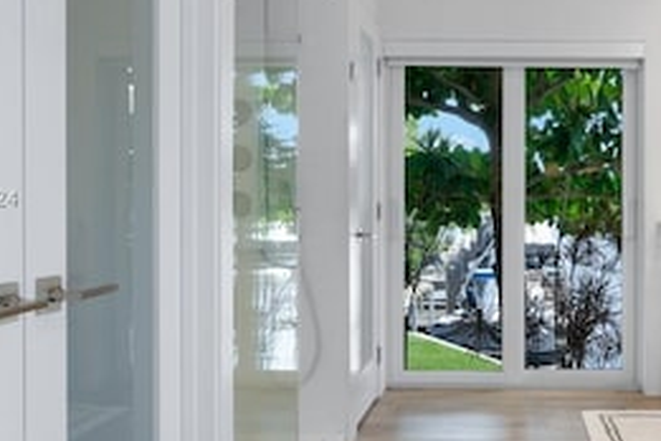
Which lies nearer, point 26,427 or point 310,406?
point 26,427

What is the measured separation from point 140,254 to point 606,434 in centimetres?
262

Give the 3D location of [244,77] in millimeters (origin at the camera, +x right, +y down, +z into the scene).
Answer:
(-223, -387, 2621)

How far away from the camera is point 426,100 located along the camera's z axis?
16.5 ft

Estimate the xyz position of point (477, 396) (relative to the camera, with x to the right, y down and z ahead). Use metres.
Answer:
(0.76, 0.91, 4.85)

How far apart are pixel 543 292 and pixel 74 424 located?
3.55 meters

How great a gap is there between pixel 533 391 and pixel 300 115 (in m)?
2.29

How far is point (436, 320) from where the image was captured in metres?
5.09

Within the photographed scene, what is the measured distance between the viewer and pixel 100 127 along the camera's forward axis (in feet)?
6.05

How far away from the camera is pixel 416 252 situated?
5044mm

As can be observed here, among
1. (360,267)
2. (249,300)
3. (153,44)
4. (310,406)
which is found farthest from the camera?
(360,267)

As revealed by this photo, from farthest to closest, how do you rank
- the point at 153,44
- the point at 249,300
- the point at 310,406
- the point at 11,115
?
the point at 310,406, the point at 249,300, the point at 153,44, the point at 11,115

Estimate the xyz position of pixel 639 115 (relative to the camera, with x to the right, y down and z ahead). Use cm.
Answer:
(163, -56, 478)

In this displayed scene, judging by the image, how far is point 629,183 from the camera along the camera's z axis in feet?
15.9

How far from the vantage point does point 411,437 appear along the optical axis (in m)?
4.11

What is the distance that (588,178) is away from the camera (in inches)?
193

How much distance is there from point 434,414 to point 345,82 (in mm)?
1662

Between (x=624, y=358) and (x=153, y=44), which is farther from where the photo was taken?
(x=624, y=358)

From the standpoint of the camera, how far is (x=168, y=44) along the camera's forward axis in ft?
7.00

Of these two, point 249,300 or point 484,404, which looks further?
point 484,404

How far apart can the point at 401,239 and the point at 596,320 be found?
44.8 inches

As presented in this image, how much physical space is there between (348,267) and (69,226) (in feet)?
7.40

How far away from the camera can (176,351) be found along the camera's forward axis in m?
2.18
